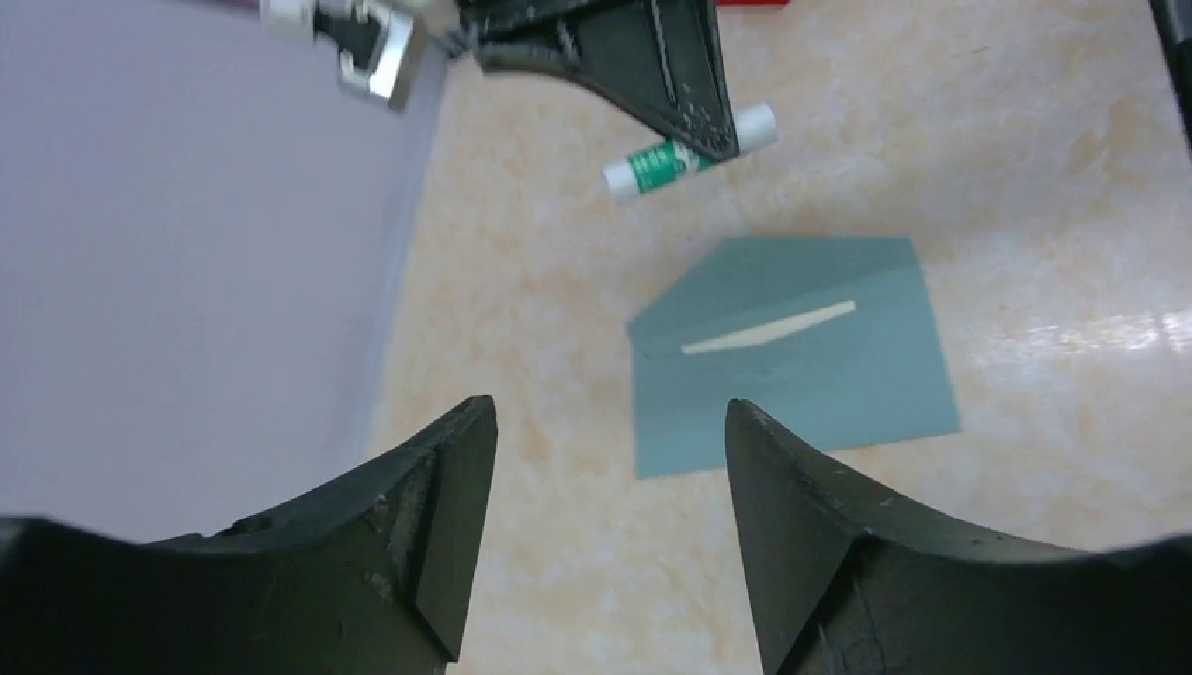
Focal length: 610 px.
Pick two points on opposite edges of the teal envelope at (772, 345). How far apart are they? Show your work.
Real size ~ 21.7 cm
Endpoints: (633, 366), (933, 322)
Size in the image = sqrt((933 - 633)**2 + (366 - 322)**2) = 303 px
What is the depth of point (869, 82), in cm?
45.0
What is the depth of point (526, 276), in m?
0.60
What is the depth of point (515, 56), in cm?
25.1
